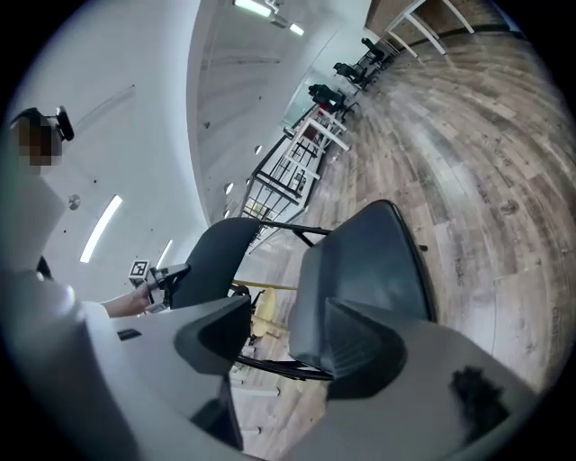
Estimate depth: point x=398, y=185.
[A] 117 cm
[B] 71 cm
B
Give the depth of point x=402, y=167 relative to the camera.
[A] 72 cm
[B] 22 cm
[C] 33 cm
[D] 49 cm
A
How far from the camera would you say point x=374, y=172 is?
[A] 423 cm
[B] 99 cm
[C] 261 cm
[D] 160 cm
B
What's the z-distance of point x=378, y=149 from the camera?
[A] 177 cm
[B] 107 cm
B
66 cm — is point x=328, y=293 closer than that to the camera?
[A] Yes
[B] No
A
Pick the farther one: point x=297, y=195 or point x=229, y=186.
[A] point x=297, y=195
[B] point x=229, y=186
B
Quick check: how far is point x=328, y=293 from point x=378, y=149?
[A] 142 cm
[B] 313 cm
A
